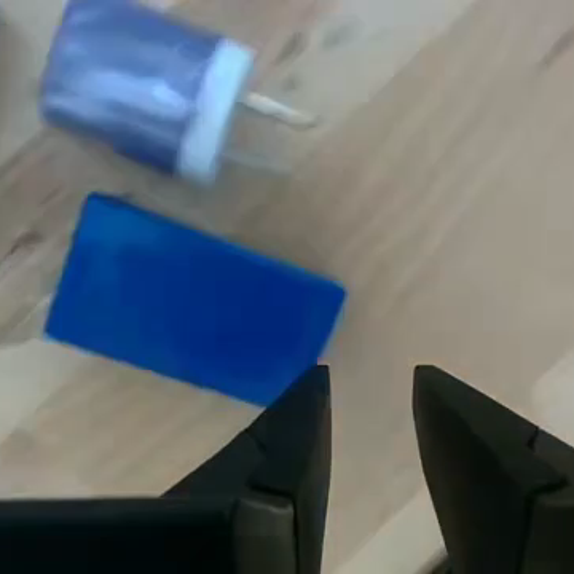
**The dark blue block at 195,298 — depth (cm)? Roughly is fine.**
12 cm

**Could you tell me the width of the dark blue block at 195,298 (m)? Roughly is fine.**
0.04 m

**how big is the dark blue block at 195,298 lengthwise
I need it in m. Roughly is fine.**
0.06 m

